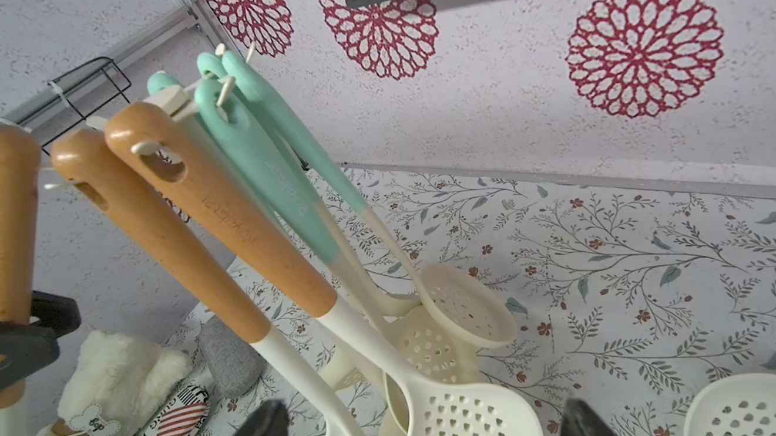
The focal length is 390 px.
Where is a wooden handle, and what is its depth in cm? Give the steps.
Position in the image: (194, 183)
Edge pixels: (120, 113), (322, 315)
Size in pixels = sqrt((322 - 120)**2 + (315 - 113)**2) = 286 px
Real size ~ 12.6 cm
Distance = focal length * real size / size in pixels = 390 * 12.6 / 286 = 17.2 cm
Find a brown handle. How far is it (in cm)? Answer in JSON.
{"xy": [2, 149], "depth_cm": 15.2}
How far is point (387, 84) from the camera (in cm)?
70.9
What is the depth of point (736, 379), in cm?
32.0
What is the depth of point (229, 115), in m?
0.167
